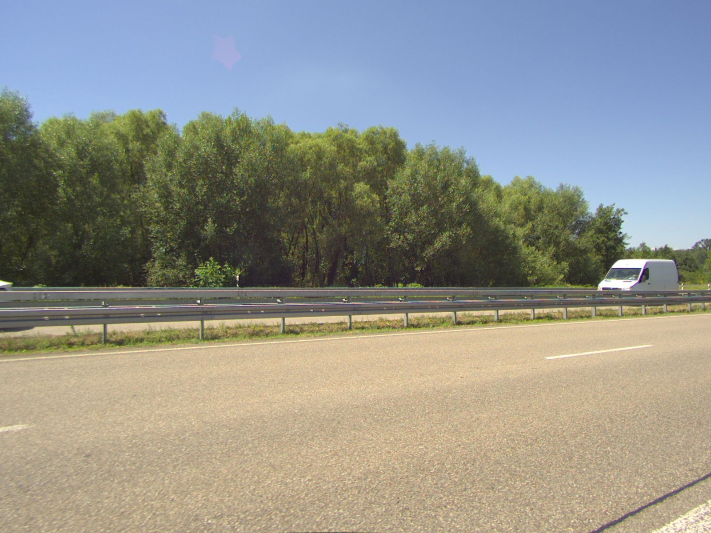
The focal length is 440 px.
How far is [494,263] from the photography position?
138 ft

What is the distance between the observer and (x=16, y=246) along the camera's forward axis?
933 inches

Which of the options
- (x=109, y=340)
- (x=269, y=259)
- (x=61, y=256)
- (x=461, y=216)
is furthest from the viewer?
(x=461, y=216)

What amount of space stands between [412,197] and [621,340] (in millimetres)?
26317

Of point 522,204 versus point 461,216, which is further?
point 522,204

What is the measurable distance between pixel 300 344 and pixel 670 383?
5990 mm

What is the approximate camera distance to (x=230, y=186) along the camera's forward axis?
1097 inches

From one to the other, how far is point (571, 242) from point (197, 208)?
40328mm

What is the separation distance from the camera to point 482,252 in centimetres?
4058

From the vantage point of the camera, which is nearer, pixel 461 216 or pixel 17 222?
pixel 17 222

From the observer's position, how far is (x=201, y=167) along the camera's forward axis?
28309 mm

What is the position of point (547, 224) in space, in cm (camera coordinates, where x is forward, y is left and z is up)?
(5066, -2162, 450)

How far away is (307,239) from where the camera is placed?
44.6 meters

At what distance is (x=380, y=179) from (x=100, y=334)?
118ft

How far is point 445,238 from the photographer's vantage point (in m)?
34.7

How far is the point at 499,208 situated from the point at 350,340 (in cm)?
4423

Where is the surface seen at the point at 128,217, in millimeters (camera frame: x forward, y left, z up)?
(27037, 14383, 3003)

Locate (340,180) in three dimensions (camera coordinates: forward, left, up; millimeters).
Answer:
(37250, 1303, 6977)

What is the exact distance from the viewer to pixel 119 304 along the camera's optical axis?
9102 mm

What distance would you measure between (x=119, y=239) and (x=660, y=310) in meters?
27.3

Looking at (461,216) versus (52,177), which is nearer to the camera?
(52,177)

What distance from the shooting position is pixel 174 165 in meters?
27.7

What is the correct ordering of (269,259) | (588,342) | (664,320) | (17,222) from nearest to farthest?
1. (588,342)
2. (664,320)
3. (17,222)
4. (269,259)
